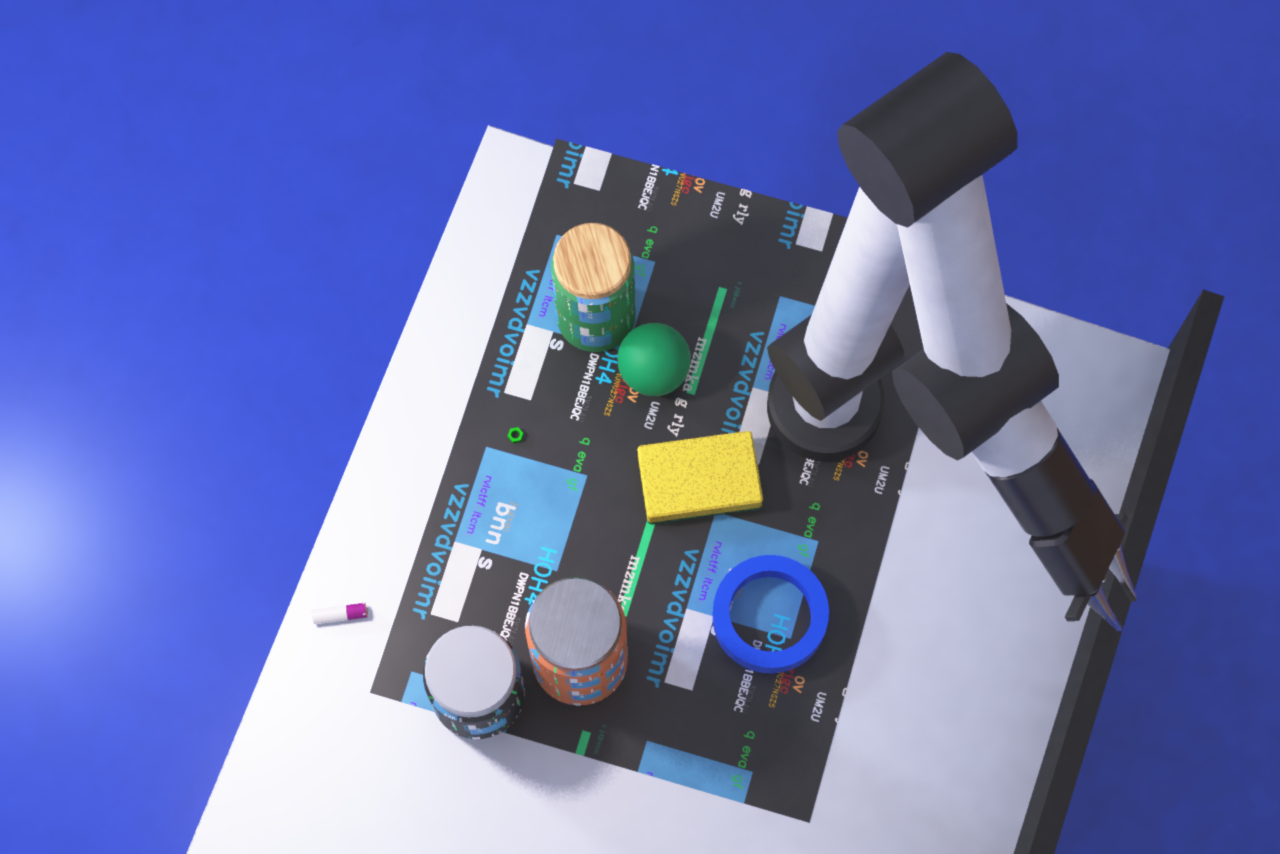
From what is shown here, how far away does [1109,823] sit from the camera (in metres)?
2.919

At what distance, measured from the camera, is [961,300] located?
5.543ft

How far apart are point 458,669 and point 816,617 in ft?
1.100

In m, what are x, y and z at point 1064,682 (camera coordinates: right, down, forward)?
(0.388, 0.233, 2.209)

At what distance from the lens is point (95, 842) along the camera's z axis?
2918 millimetres

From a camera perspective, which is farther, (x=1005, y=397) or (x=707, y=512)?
(x=707, y=512)

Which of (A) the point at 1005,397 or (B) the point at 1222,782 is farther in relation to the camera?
(B) the point at 1222,782

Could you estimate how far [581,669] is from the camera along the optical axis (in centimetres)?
206.9

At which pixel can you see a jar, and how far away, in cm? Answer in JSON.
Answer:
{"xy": [474, 682], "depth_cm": 210.5}

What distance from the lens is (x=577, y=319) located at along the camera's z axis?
7.305ft

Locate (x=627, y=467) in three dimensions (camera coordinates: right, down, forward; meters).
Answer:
(-0.012, 0.038, 2.273)

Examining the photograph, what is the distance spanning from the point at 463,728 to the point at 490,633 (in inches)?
3.70

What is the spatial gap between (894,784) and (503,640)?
0.380 m

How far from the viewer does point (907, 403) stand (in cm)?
179.6

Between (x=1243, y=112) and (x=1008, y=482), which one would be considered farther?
(x=1243, y=112)

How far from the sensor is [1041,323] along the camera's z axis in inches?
91.18

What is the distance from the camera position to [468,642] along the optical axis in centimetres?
211.6

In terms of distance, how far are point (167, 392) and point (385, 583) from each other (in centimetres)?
94.9
